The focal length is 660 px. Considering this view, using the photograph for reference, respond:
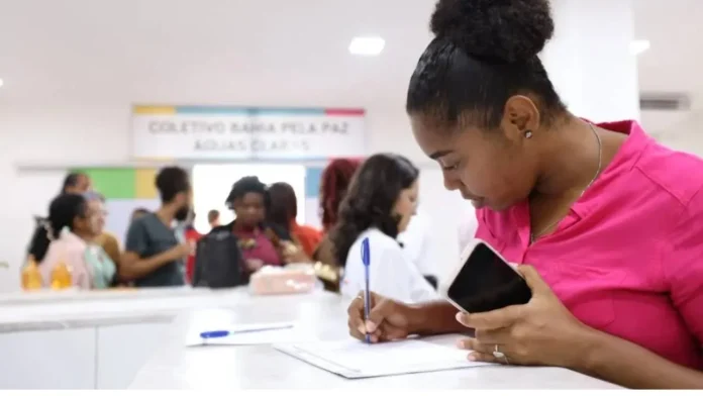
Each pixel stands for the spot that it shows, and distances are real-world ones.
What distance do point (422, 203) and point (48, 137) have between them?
2910 mm

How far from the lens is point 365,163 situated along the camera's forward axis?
6.79 feet

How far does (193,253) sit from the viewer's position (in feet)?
9.00

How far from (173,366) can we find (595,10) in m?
2.50

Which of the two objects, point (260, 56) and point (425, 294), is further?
point (260, 56)

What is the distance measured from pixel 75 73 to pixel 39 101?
0.82 meters

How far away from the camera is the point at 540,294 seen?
761 mm

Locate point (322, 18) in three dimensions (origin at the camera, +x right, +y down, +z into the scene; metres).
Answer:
(-0.14, -0.89, 3.27)

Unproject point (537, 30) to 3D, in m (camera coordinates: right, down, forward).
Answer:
(0.24, -0.21, 0.85)

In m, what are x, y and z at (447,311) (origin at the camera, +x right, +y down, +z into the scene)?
(0.16, 0.19, 1.08)

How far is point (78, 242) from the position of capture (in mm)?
2574

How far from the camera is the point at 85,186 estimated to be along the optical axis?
3830mm

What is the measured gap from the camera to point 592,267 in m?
0.80

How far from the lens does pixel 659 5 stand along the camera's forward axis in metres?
3.24

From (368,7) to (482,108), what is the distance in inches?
97.1

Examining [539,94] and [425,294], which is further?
[425,294]

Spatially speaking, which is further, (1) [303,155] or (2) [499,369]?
(1) [303,155]

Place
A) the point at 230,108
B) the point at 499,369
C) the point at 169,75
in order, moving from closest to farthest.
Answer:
the point at 499,369 → the point at 169,75 → the point at 230,108

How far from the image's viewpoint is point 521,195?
0.90 meters

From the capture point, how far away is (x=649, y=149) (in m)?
0.82

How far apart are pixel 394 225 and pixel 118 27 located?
206 cm

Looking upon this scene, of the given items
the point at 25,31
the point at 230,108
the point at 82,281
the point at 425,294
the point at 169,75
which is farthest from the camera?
the point at 230,108

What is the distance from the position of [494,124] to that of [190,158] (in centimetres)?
440
